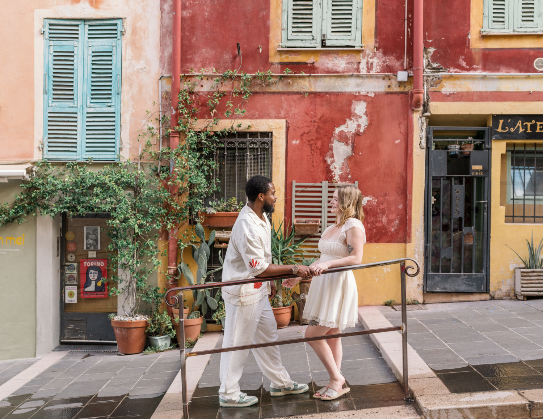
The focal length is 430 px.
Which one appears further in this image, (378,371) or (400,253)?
(400,253)

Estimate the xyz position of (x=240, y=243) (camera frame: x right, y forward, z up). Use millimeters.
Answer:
(-239, 3252, -257)

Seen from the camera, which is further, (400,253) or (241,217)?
(400,253)

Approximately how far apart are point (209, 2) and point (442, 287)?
5606 millimetres

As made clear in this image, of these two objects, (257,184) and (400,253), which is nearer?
(257,184)

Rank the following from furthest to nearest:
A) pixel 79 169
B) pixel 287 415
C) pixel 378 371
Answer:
pixel 79 169
pixel 378 371
pixel 287 415

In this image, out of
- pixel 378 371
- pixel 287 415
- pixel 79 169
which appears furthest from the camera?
pixel 79 169

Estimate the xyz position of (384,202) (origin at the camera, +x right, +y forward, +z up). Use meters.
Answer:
(1.70, 6.38, 0.10)

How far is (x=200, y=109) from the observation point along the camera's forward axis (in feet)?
21.4

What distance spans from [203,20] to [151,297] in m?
4.27

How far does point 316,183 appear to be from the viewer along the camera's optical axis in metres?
6.42

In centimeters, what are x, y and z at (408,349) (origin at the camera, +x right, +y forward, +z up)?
(141, 438, -144)

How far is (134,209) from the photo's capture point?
6316mm

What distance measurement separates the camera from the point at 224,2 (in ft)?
21.4

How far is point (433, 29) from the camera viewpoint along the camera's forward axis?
20.8 ft

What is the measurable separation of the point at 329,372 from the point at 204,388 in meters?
1.32

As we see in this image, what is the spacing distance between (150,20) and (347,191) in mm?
4860

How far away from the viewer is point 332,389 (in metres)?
3.48

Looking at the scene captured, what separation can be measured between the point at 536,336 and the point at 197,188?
4591 mm

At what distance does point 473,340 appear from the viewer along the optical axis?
463cm

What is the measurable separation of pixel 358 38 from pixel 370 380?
485 centimetres

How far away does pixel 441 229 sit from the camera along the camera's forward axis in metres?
6.59

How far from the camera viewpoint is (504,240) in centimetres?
643
